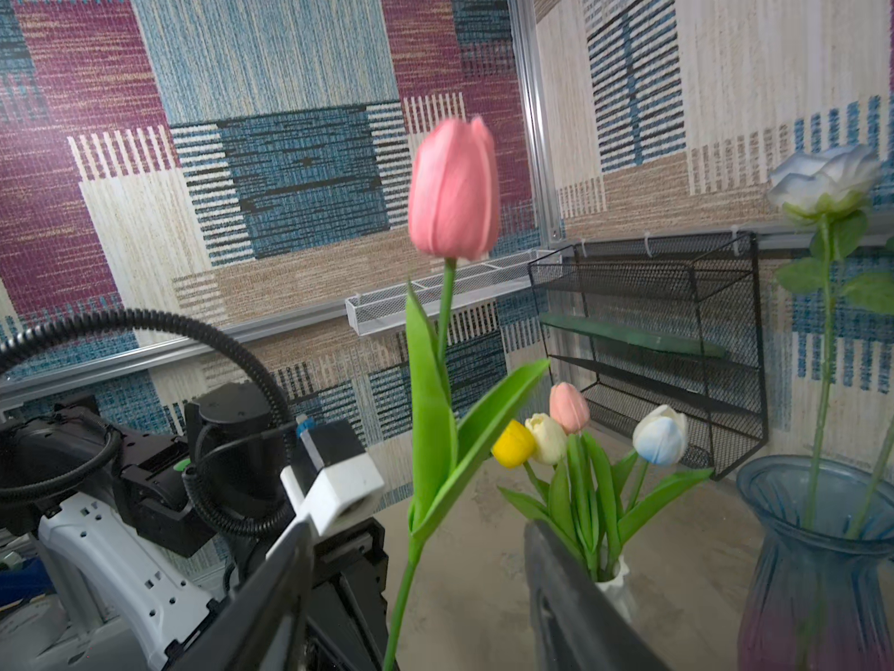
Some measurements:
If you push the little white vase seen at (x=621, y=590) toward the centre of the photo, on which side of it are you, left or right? right
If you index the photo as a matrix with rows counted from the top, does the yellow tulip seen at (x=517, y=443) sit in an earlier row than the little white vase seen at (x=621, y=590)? yes
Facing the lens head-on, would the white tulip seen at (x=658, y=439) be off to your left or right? left
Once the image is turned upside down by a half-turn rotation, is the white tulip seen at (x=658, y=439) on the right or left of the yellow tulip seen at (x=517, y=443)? left
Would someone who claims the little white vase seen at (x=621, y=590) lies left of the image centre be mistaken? yes
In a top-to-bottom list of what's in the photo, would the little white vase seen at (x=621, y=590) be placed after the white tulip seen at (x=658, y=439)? yes
